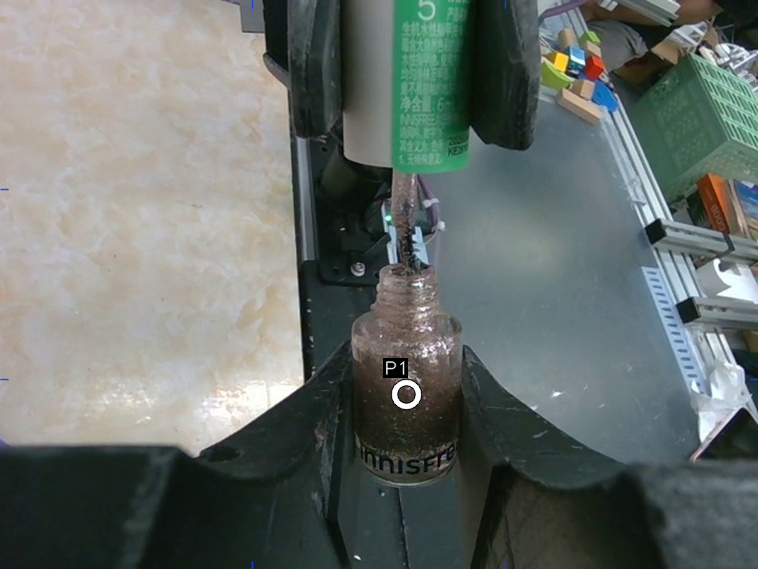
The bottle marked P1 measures 23 mm across.
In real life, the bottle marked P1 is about 47 mm long.
